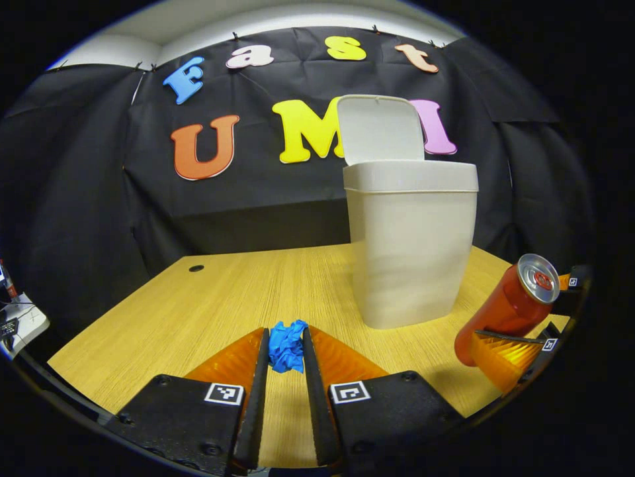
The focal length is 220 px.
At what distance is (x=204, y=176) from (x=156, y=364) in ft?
2.250

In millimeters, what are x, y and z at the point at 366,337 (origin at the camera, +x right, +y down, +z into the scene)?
(80, 168, 284)

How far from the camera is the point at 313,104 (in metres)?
0.640

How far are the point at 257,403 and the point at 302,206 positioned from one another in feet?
2.298

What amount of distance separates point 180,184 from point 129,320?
573mm

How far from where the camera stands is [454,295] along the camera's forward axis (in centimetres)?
27.8

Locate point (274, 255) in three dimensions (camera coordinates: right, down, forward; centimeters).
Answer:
(-14.1, 6.3, 68.7)

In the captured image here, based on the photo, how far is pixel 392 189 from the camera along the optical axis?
0.223m

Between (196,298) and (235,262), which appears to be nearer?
(196,298)

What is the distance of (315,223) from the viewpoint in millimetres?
746

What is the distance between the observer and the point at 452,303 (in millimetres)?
285

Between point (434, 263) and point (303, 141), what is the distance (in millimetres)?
630

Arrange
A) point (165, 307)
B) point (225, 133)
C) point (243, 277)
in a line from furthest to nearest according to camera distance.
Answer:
point (225, 133), point (243, 277), point (165, 307)

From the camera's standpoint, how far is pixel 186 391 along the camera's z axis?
47 mm

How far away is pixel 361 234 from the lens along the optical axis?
11.07 inches

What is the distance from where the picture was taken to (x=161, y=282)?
1.556ft

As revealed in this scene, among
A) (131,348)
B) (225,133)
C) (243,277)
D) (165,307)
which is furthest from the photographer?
(225,133)

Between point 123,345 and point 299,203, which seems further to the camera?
point 299,203

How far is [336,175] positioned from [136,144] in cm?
83.3

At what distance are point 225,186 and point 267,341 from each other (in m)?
0.690

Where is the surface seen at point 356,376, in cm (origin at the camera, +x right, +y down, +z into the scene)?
(2.1, 7.0, 7.6)

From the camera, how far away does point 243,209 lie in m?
0.701

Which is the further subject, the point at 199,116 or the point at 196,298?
the point at 199,116
